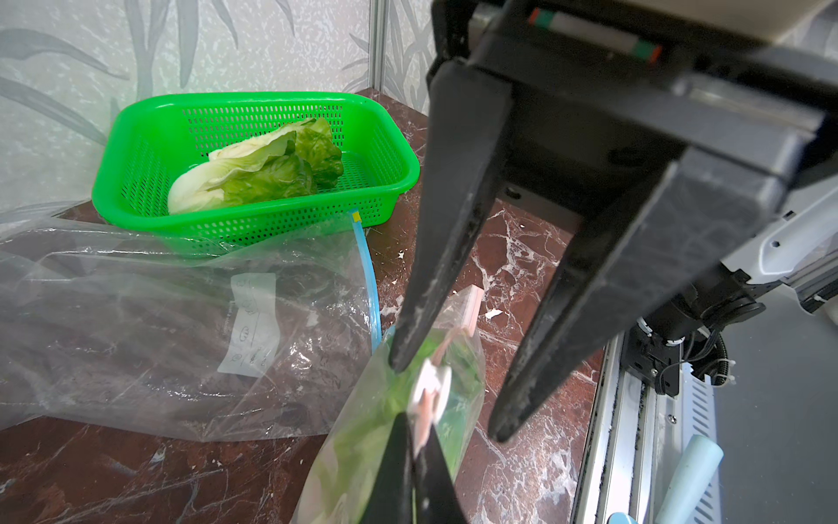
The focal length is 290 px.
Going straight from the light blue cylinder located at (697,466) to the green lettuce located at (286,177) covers 21 in.
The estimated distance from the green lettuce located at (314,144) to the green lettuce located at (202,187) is 6 in.
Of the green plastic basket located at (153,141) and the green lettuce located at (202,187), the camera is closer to the green lettuce.
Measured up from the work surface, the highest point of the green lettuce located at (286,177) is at 5 in.
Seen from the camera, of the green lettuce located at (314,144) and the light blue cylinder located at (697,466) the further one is the green lettuce.
